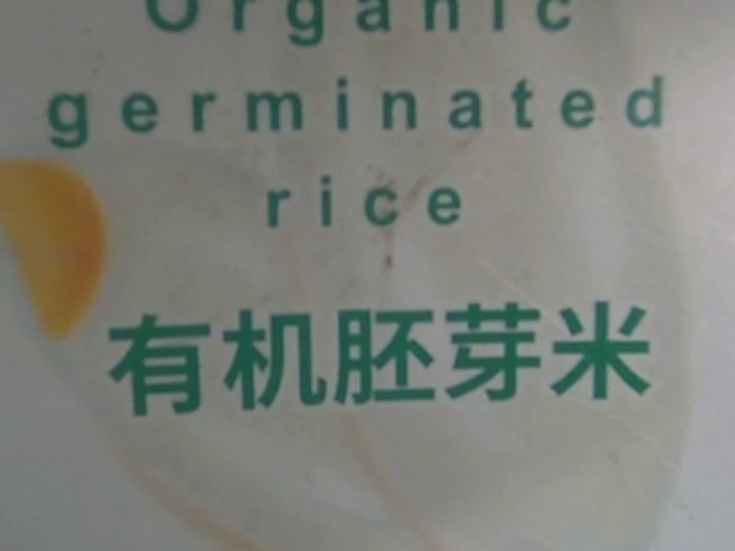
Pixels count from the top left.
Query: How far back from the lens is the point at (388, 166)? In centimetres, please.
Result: 5.0
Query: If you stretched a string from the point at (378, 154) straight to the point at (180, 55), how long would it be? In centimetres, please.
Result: 1.4
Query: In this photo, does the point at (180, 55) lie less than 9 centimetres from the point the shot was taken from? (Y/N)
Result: Y
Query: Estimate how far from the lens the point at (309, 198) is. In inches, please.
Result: 2.0
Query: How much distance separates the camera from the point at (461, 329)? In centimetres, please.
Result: 5.1
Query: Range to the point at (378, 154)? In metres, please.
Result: 0.050
